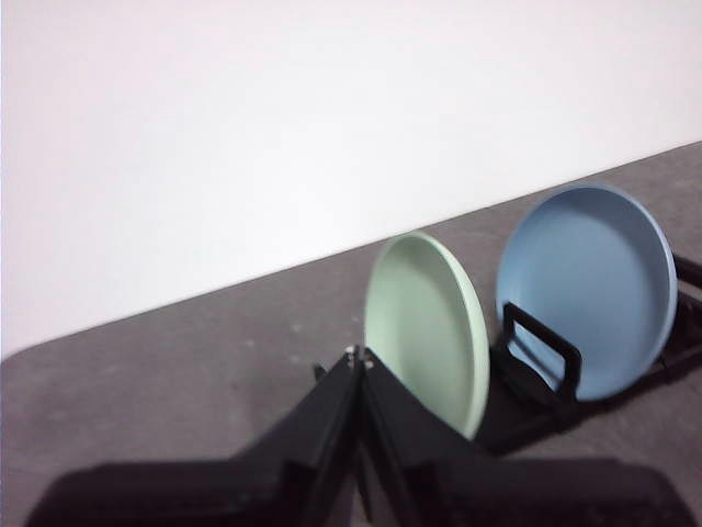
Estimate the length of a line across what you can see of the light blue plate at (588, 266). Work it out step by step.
Actual size ≈ 17.9 cm
Edge pixels: (525, 216), (658, 352)
Size in pixels = √((658 - 525)² + (352 - 216)²) = 190 px
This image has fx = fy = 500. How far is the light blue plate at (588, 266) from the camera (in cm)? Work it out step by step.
Depth = focal length × actual size / size in pixels = 500 × 17.9 / 190 = 47.1 cm
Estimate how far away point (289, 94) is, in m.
0.75
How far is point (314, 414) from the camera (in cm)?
9.3
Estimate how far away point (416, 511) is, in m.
0.07
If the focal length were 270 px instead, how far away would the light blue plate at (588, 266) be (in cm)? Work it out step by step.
Depth = focal length × actual size / size in pixels = 270 × 17.9 / 190 = 25.4 cm
